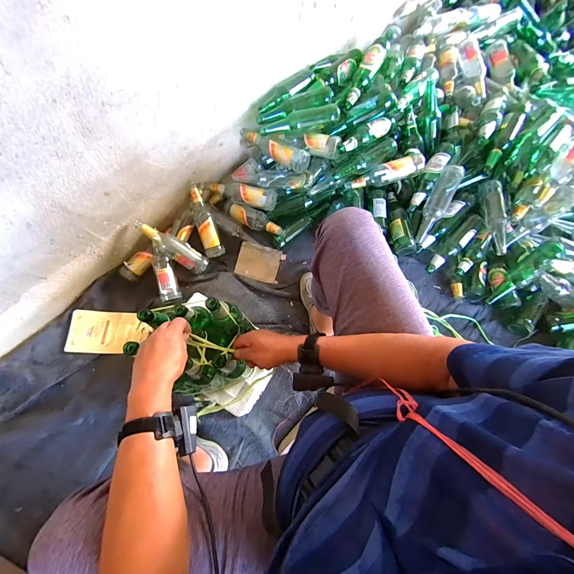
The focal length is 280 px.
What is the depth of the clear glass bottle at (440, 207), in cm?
94.7
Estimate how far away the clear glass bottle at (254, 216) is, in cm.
104.5
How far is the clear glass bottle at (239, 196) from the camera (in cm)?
102.9
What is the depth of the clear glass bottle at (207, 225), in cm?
99.9
